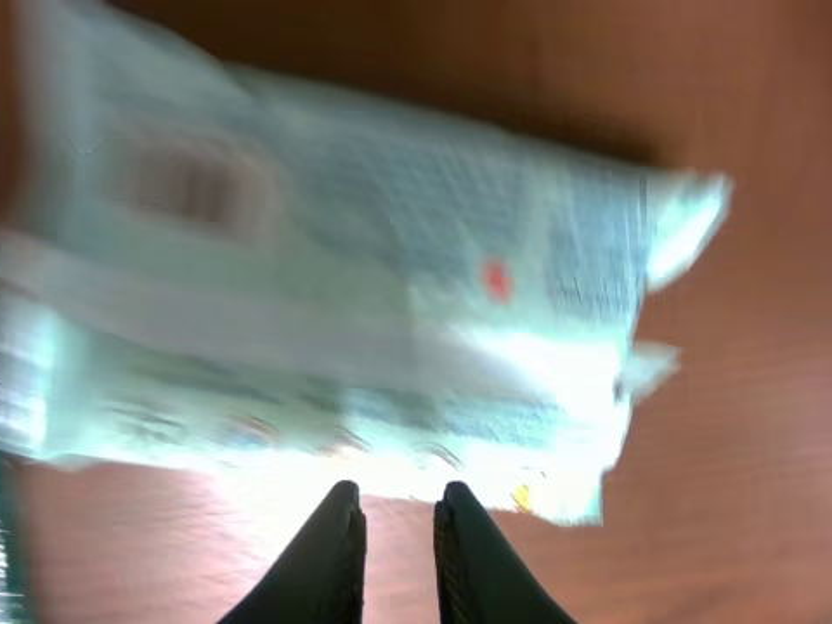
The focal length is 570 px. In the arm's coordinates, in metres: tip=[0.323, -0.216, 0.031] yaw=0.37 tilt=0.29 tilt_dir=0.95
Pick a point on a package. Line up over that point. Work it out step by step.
Package: at (314, 259)
Going straight down, the gripper lands at: (348, 407)
Gap right in the image ≈ -0.007 m
Gap up in the image ≈ 0.036 m
Image right, in the arm's axes = (cos(yaw), sin(yaw)) = (cos(0.37), sin(0.37)) = (0.932, 0.362)
Image up, in the arm's axes = (-sin(yaw), cos(yaw)) = (-0.362, 0.932)
Move = gap right × image right + gap up × image up = -0.007 × (0.932, 0.362) + 0.036 × (-0.362, 0.932) = (-0.020, 0.031) m
New position = tip + move = (0.323, -0.216) + (-0.020, 0.031) = (0.303, -0.185) m
Length of the move = √((-0.020)² + 0.031²) = 0.037 m
Lined up already (within 0.02 m)? 0.037 ≥ 0.02, so no
